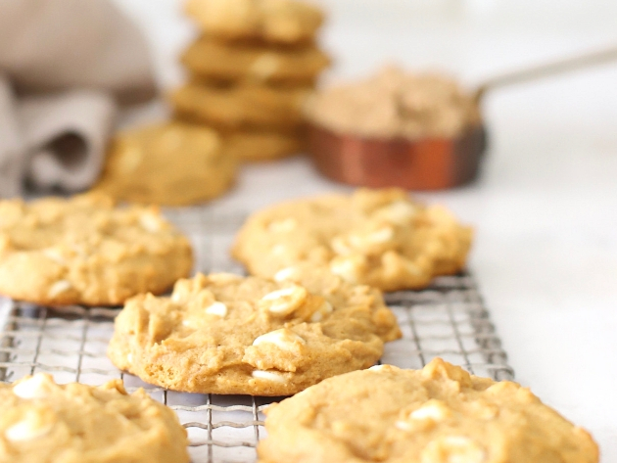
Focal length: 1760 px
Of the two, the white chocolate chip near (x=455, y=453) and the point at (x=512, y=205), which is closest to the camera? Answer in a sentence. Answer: Of the two, the white chocolate chip near (x=455, y=453) and the point at (x=512, y=205), the one nearest the camera is the white chocolate chip near (x=455, y=453).
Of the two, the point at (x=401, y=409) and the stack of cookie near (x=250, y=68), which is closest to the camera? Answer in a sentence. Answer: Of the two, the point at (x=401, y=409) and the stack of cookie near (x=250, y=68), the one nearest the camera is the point at (x=401, y=409).
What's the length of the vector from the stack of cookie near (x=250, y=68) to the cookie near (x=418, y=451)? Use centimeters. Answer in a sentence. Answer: Measured point to point, the stack of cookie near (x=250, y=68) and the cookie near (x=418, y=451) are 28.1cm apart.
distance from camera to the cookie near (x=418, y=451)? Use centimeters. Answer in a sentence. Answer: Relative to the camera, the cookie near (x=418, y=451) sits at a depth of 40.1cm.
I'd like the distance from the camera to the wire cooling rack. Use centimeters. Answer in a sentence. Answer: The camera's distance to the wire cooling rack comes out to 44.6cm.
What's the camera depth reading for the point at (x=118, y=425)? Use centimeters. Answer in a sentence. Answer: From where the picture was taken, the point at (x=118, y=425) is about 41.1cm away.
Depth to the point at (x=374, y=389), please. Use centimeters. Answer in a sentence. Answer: From where the picture was taken, the point at (x=374, y=389) is about 42.6cm away.
